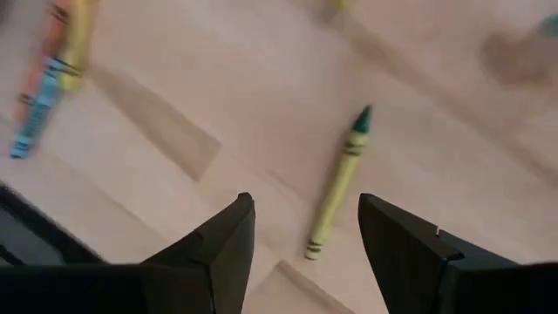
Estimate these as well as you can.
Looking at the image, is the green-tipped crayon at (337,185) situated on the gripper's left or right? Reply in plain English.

Right for the green-tipped crayon at (337,185).

